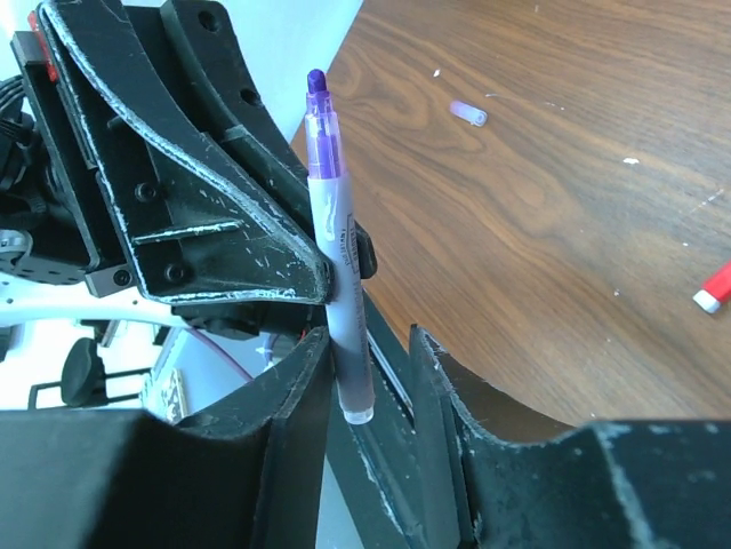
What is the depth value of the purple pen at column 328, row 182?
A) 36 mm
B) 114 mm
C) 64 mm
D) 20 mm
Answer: B
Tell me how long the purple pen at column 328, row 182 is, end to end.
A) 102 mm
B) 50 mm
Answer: A
